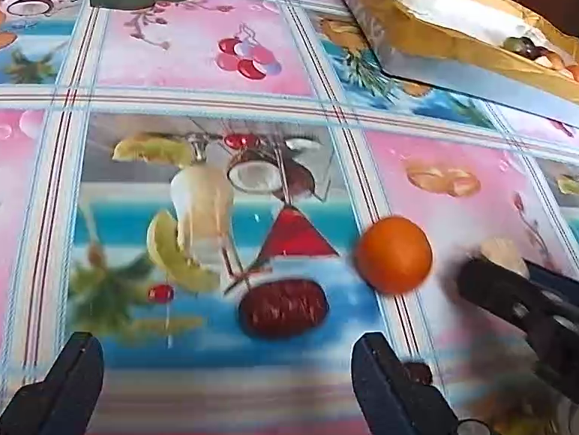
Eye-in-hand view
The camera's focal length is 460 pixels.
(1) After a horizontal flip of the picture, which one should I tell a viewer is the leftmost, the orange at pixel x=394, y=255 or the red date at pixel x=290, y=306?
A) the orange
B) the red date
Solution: A
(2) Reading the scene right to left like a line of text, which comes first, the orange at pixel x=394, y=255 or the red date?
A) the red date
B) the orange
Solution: B
